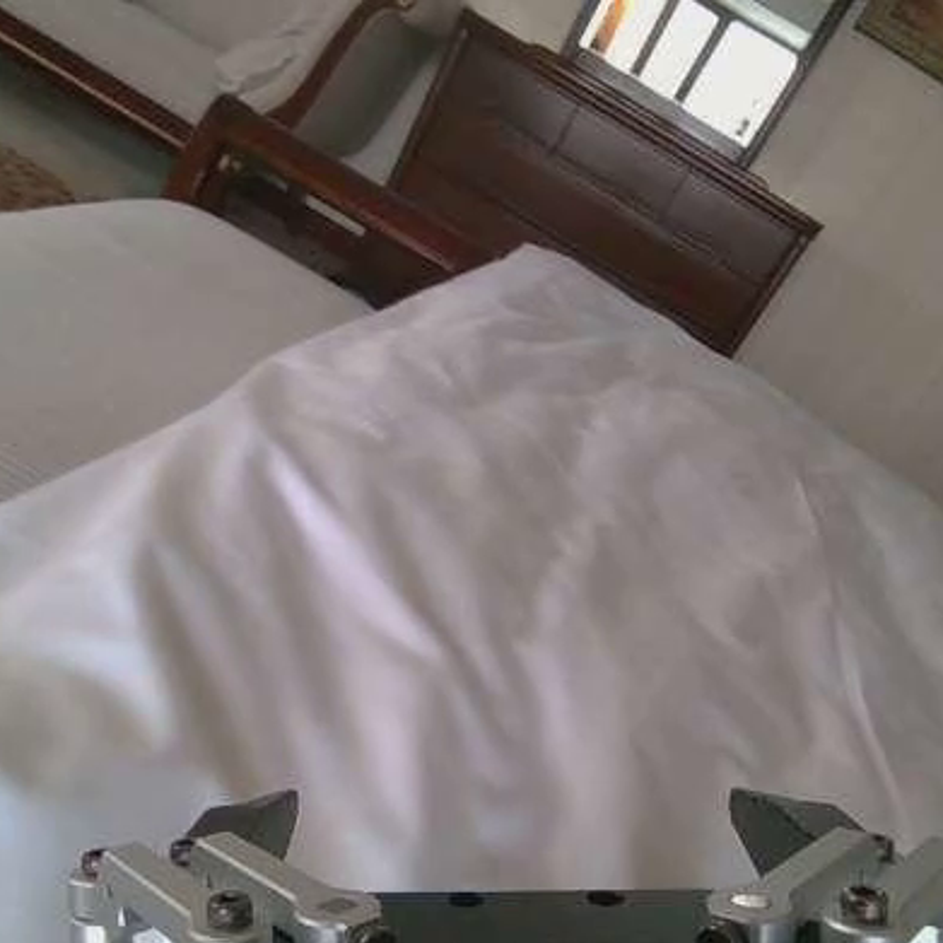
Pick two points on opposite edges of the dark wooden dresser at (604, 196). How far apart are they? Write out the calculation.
Actual size ~ 112.4 cm
Edges: (428, 102), (774, 288)
Apparent size = sqrt((774 - 428)**2 + (288 - 102)**2) = 393 px
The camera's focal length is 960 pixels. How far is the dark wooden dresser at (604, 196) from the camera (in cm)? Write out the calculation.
Distance from the camera = focal length * actual size / apparent size = 960 * 112.4 / 393 = 274.6 cm
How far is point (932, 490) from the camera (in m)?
3.33
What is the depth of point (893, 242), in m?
3.04
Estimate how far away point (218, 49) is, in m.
2.94
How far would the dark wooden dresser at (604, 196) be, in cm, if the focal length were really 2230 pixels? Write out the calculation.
Distance from the camera = focal length * actual size / apparent size = 2230 * 112.4 / 393 = 637.8 cm
